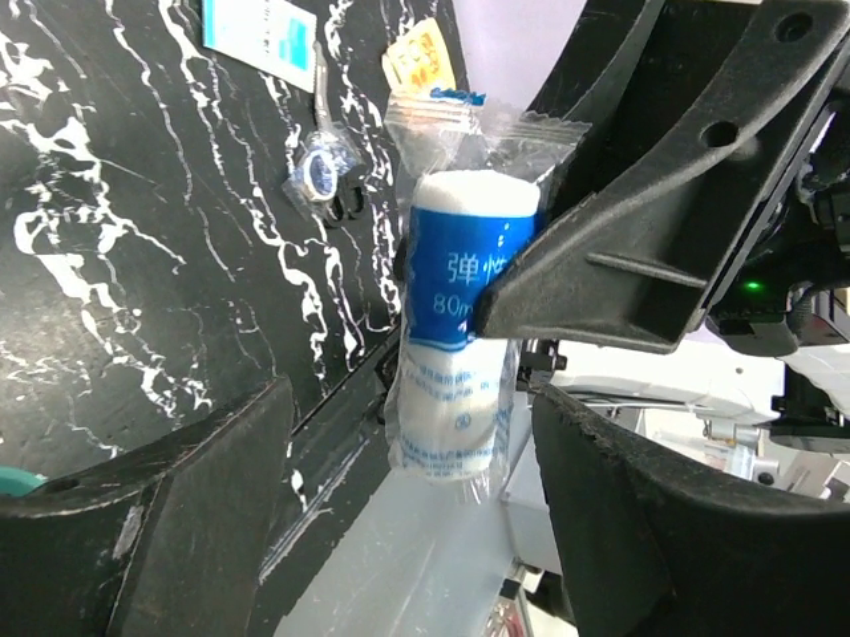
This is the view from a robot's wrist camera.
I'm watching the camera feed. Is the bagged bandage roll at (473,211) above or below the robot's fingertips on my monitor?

above

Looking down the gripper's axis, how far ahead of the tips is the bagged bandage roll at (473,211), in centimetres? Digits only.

0.8

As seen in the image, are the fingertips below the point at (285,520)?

no

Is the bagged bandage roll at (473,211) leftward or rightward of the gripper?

right

